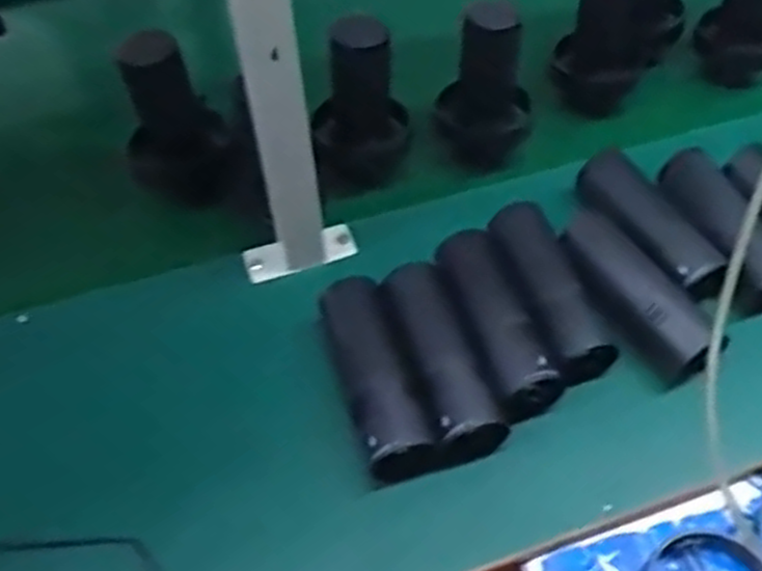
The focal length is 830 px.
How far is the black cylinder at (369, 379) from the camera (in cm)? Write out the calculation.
Edges: (341, 280), (410, 478)
Real size ≈ 16.7 cm
Size in pixels = sqrt((410 - 341)^2 + (478 - 280)^2) = 210 px
Depth = focal length * real size / size in pixels = 830 * 16.7 / 210 = 66.0 cm
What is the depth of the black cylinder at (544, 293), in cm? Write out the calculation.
Edges: (507, 205), (597, 376)
Real size ≈ 16.7 cm
Size in pixels = sqrt((597 - 507)^2 + (376 - 205)^2) = 193 px
Depth = focal length * real size / size in pixels = 830 * 16.7 / 193 = 71.8 cm
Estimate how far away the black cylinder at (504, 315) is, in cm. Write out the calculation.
Edges: (453, 234), (541, 413)
Real size ≈ 16.7 cm
Size in pixels = sqrt((541 - 453)^2 + (413 - 234)^2) = 199 px
Depth = focal length * real size / size in pixels = 830 * 16.7 / 199 = 69.7 cm
